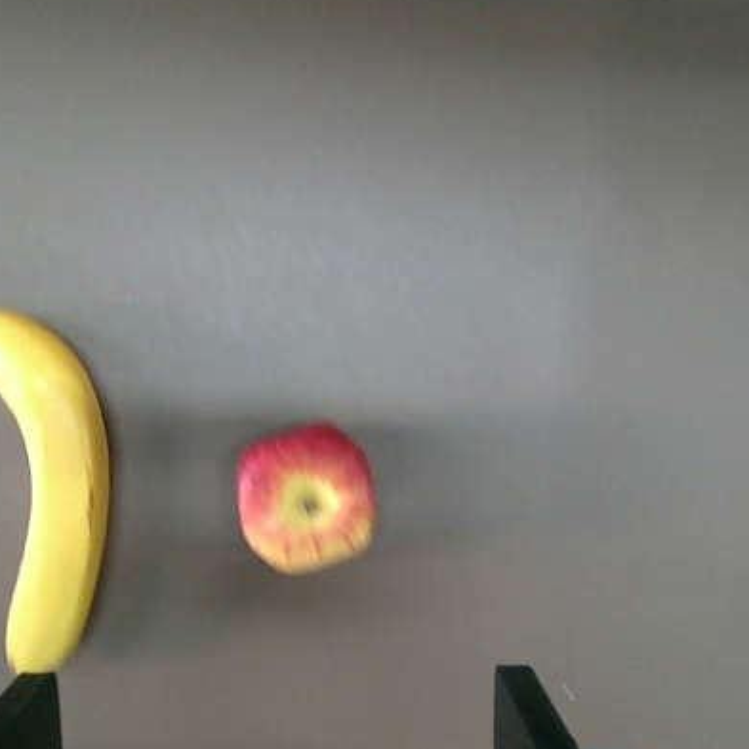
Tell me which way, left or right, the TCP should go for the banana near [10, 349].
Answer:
left
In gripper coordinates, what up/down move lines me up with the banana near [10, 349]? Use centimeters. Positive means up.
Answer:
7.3
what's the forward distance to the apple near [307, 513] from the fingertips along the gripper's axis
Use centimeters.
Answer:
17.4
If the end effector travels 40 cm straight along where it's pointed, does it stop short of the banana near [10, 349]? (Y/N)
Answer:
N
